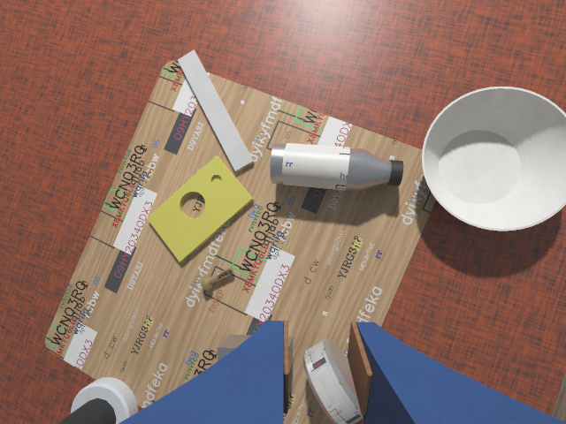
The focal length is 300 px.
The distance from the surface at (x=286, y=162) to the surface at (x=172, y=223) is 7.3 inches.
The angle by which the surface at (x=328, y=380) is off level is 26 deg.
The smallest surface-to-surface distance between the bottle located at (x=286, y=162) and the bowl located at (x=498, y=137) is 0.8 inches.
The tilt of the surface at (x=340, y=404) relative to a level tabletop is 6 deg.
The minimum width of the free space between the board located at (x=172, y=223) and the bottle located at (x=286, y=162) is 1.5 inches.
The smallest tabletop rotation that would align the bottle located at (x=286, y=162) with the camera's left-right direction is 7 deg.
